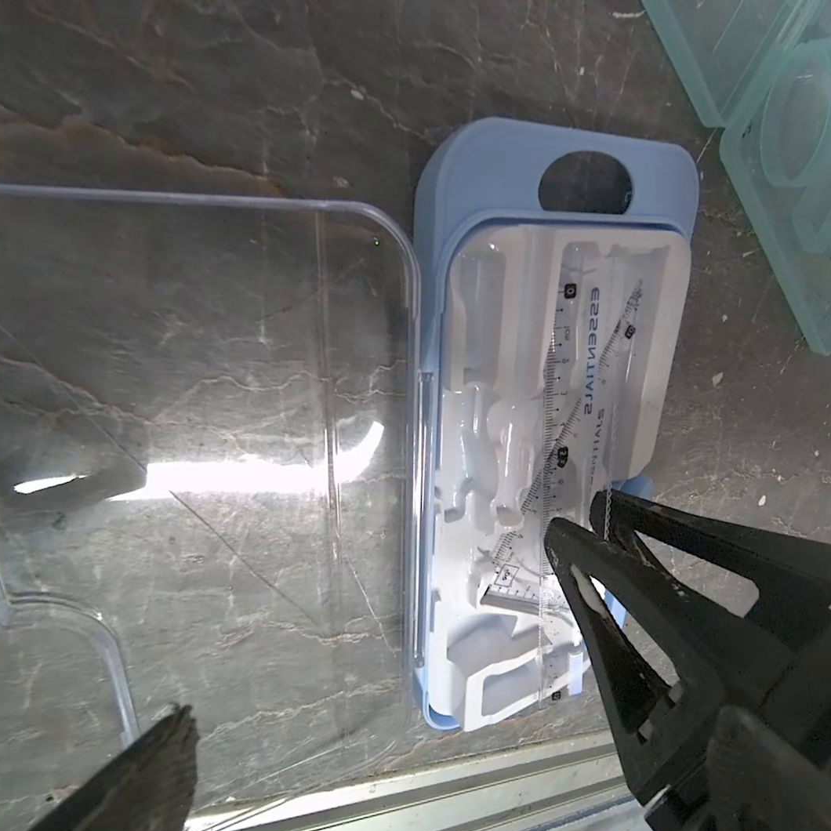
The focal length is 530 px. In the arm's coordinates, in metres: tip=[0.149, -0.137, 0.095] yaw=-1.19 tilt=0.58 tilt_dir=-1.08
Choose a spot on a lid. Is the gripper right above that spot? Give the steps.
Lid: at (154, 350)
Going straight down, the gripper lands at: (305, 532)
Error right in the picture ~ -0.030 m
Error up in the picture ~ 0.055 m
Picture right, in the arm's axes = (cos(yaw), sin(yaw)) = (cos(-1.19), sin(-1.19)) = (0.372, -0.928)
Picture up, in the arm's axes = (-sin(yaw), cos(yaw)) = (0.928, 0.372)
Move = error right * picture right + error up * picture up = -0.030 * (0.372, -0.928) + 0.055 * (0.928, 0.372) = (0.040, 0.048) m
New position = tip + move = (0.149, -0.137) + (0.040, 0.048) = (0.189, -0.089) m
Distance to move = sqrt(0.040**2 + 0.048**2) = 0.062 m
Lined up (within 0.02 m)? 0.062 >= 0.02, so no
